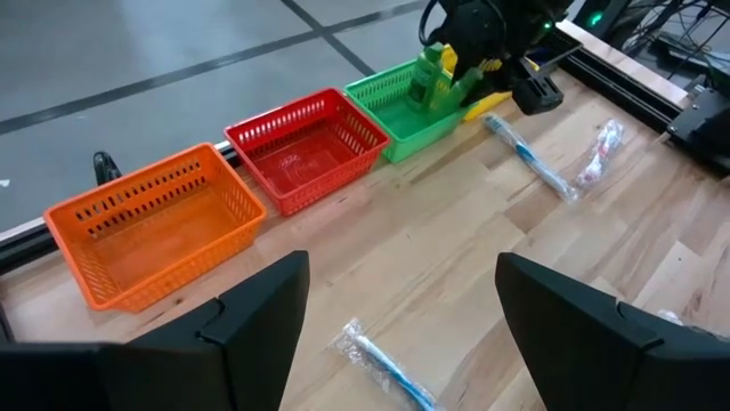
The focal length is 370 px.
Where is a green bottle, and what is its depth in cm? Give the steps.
Location: (429, 66)
Endpoints: (418, 108), (434, 44)
Size in pixels = √((434 - 418)² + (108 - 44)²) = 66 px
Actual size ≈ 9.1 cm
Distance from the camera = focal length × actual size / size in pixels = 370 × 9.1 / 66 = 51.0 cm
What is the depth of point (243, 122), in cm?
39.8
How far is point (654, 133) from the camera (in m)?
0.61
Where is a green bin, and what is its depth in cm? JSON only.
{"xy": [379, 91], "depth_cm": 52.4}
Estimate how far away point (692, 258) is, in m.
0.47
